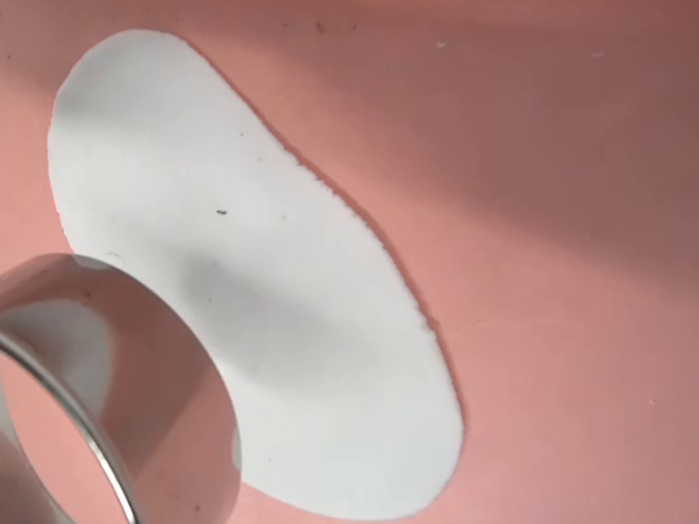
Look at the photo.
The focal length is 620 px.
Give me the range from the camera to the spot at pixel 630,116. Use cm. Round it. Approximately 14 cm.
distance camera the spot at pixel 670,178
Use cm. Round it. About 15 cm from the camera.
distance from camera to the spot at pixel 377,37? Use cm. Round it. Somewhere near 15 cm.
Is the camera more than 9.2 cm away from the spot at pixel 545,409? Yes
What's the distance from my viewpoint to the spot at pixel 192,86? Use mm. The camera is 166 mm from the spot at pixel 192,86.
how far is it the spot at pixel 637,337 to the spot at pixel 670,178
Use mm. Approximately 31 mm.
